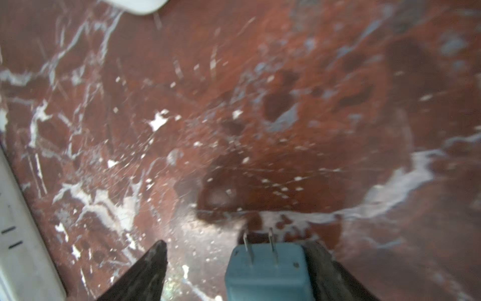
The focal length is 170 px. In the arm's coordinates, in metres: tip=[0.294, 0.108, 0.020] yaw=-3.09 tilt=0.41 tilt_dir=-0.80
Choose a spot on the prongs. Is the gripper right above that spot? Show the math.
Prongs: pixel (273, 247)
Where the gripper would land: (234, 242)
Error right in the picture: about 0.022 m
Error up in the picture: about 0.002 m
Picture right, in the arm's axes = (cos(yaw), sin(yaw)) = (cos(-3.09), sin(-3.09)) = (-0.999, -0.052)
Picture up, in the arm's axes = (-sin(yaw), cos(yaw)) = (0.052, -0.999)
Move = error right * picture right + error up * picture up = 0.022 * (-0.999, -0.052) + 0.002 * (0.052, -0.999) = (-0.022, -0.003) m
New position = tip + move = (0.294, 0.108) + (-0.022, -0.003) = (0.272, 0.105) m
Length of the move = sqrt((-0.022)^2 + (-0.003)^2) = 0.022 m
Lined up (within 0.02 m)? 0.022 >= 0.02, so no
